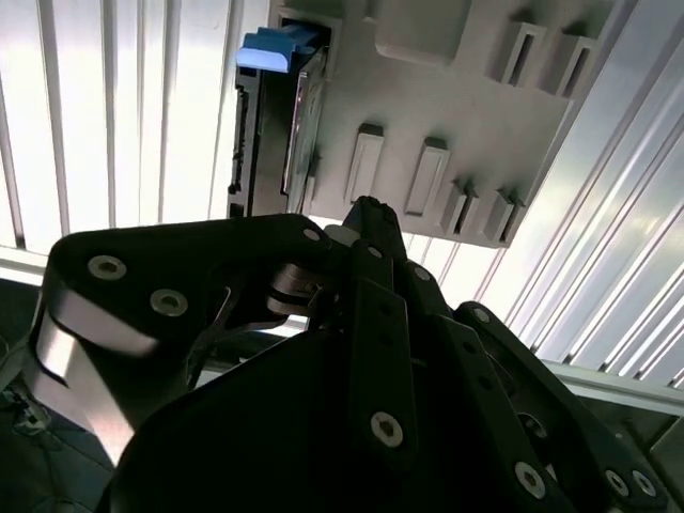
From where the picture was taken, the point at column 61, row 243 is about 7.6cm away.
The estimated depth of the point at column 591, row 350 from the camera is 40.8cm.
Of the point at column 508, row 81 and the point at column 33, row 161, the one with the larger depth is the point at column 33, row 161.
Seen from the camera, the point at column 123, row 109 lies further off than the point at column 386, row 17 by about 15.8cm.
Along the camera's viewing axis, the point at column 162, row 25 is 27.1cm out.
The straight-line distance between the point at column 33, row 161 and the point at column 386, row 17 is 30.8cm.
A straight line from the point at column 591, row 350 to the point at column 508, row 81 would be 28.5cm long.
